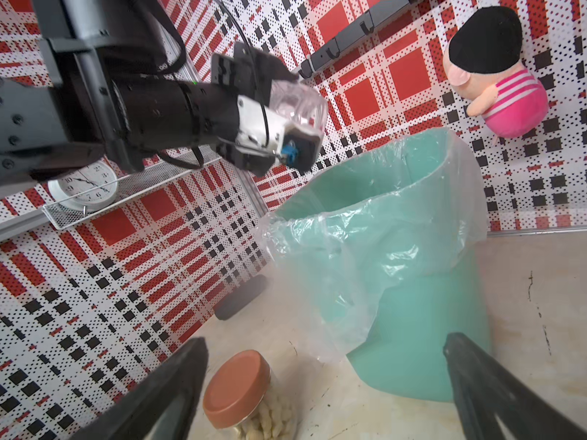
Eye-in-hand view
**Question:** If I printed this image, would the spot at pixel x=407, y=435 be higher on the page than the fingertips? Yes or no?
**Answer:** no

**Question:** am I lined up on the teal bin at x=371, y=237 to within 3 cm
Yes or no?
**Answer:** no

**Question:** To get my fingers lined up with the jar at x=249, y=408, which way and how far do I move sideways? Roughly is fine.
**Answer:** left 9 cm

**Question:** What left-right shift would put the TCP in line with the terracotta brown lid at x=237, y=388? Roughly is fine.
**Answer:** left 11 cm

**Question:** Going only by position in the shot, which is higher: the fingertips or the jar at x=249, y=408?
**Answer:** the fingertips

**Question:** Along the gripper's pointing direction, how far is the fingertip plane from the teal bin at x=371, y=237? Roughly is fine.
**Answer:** about 11 cm

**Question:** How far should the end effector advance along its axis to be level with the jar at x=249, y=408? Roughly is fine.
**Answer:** about 10 cm

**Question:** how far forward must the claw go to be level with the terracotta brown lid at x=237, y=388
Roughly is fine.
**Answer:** about 12 cm

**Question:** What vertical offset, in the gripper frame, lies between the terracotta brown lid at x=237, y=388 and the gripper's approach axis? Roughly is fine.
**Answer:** down 22 cm

